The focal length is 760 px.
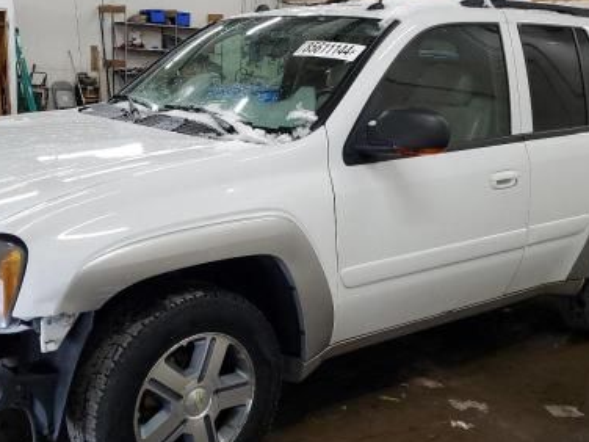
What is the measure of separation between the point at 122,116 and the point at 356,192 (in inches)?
43.7

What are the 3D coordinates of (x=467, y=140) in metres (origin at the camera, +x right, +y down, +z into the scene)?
(0.69, -0.32, 3.07)

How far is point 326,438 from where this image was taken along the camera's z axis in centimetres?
300

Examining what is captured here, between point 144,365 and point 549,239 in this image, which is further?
point 549,239

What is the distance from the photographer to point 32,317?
198 centimetres

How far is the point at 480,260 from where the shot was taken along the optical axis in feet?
10.4

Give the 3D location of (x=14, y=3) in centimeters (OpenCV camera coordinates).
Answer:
(-404, -313, 1109)

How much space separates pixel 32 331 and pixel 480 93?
2.03 meters

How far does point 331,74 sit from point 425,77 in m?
0.41

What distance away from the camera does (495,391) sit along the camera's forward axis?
3524mm

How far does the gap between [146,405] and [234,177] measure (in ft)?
2.56

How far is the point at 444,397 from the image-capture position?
3.43 m

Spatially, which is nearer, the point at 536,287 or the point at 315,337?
the point at 315,337

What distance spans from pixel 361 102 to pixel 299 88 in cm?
26

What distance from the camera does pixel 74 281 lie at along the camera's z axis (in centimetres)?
201

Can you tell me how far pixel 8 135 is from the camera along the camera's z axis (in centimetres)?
284

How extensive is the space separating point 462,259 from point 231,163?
1.15 meters

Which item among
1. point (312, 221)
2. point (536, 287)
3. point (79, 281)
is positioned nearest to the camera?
point (79, 281)

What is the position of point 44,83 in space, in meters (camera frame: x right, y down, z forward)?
(-3.68, -2.01, 11.25)

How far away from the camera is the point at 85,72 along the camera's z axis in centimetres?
1185

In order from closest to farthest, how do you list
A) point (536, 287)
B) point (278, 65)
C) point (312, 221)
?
point (312, 221) < point (278, 65) < point (536, 287)

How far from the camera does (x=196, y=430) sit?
2438 mm

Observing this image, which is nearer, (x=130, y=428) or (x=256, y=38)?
(x=130, y=428)
